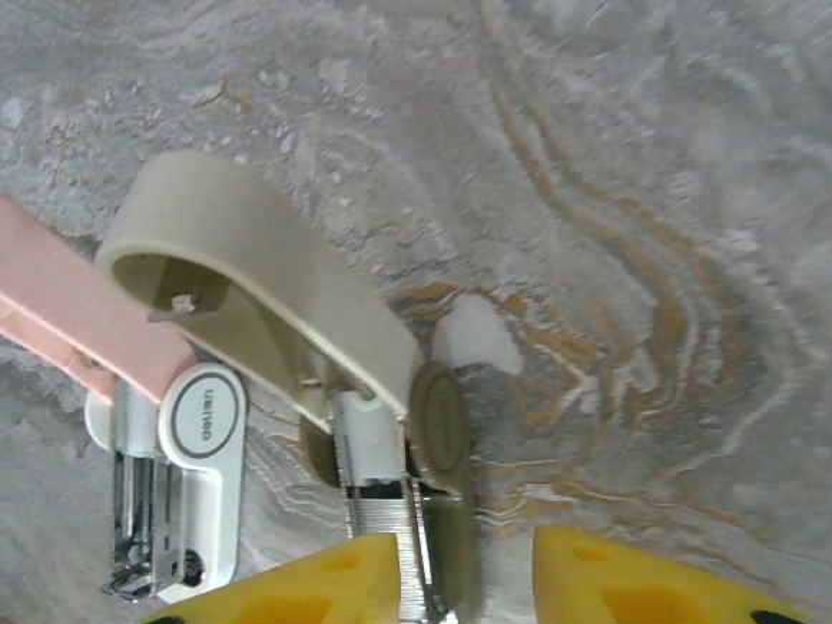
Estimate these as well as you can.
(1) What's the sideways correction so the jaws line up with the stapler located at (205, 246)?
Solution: Estimate: 3.1 cm to the left.
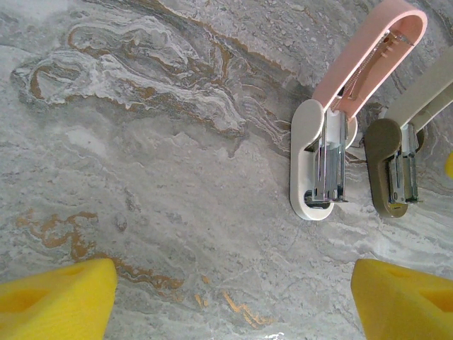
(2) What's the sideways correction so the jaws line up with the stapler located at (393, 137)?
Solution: Estimate: 10.1 cm to the right.
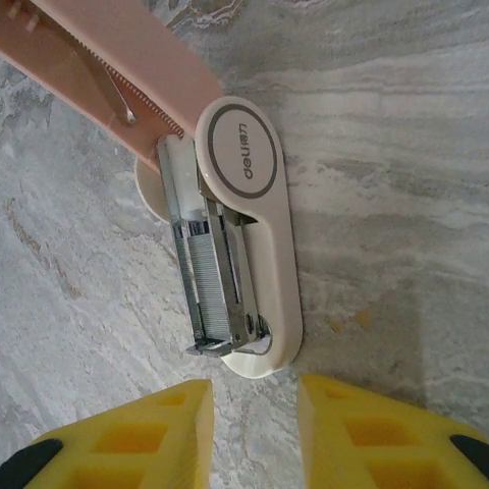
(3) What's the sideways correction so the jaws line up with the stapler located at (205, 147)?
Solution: Estimate: 1.0 cm to the left.
